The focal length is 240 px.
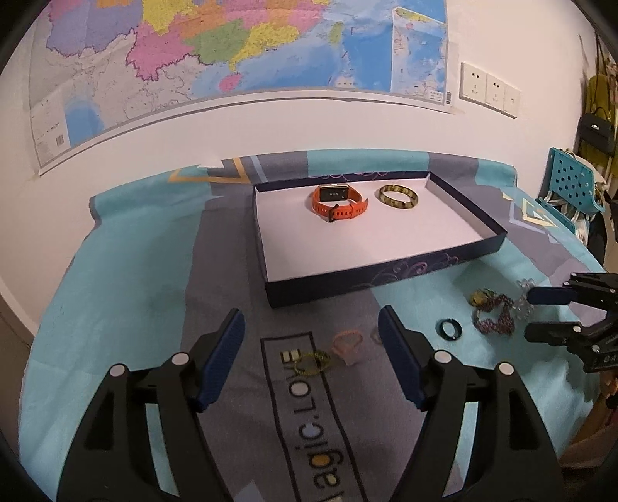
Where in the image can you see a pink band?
[348,346]

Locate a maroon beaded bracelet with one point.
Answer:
(493, 315)

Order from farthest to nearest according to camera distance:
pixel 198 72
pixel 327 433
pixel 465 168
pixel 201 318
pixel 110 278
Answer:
1. pixel 465 168
2. pixel 198 72
3. pixel 110 278
4. pixel 201 318
5. pixel 327 433

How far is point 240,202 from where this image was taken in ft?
1.07

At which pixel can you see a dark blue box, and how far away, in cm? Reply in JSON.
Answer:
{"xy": [386, 278], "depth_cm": 20.4}

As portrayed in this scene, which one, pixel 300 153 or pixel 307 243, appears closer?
pixel 307 243

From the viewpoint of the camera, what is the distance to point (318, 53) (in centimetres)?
28.6

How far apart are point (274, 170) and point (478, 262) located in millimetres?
334

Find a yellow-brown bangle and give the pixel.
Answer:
[398,196]

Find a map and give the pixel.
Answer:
(232, 50)

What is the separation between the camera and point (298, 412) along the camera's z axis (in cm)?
12.6

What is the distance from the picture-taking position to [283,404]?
0.13m

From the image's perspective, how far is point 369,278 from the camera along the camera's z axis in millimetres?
198

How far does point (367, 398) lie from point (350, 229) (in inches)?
7.39

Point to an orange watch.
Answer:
(337, 201)

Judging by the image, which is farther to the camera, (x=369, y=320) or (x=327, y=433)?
(x=369, y=320)

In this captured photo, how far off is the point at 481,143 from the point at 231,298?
2.044ft

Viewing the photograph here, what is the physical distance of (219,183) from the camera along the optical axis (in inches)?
14.56

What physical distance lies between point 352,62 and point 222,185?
30.9 cm

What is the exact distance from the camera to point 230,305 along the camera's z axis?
192mm

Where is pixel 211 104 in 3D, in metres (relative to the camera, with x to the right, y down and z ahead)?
(-0.158, -0.231, 0.305)

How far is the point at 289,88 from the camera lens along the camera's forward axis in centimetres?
31.7

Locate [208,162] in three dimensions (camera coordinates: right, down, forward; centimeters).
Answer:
(-17.2, -14.6, 35.6)
